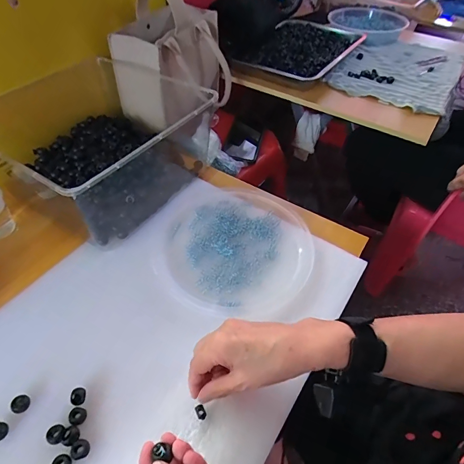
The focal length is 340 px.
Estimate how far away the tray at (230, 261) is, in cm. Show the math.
Opposite edges: (164, 251), (314, 251)
True span ≈ 24.0 cm
Apparent span = 314 - 164 = 150 px
Depth = focal length * true span / apparent span = 340 * 24.0 / 150 = 54.4 cm
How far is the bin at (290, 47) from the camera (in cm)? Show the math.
Opposite edges: (231, 60), (365, 35)
True span ≈ 32.7 cm
Apparent span = sqrt((365 - 231)^2 + (60 - 35)^2) = 136 px
Depth = focal length * true span / apparent span = 340 * 32.7 / 136 = 81.8 cm
